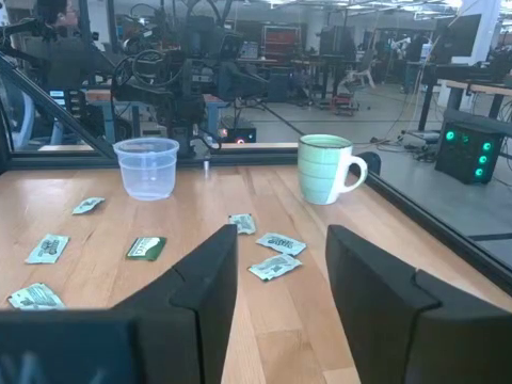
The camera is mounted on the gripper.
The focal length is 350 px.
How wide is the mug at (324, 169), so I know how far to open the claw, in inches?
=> 4.4 inches
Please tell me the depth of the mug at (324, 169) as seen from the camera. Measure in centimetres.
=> 55.7 centimetres
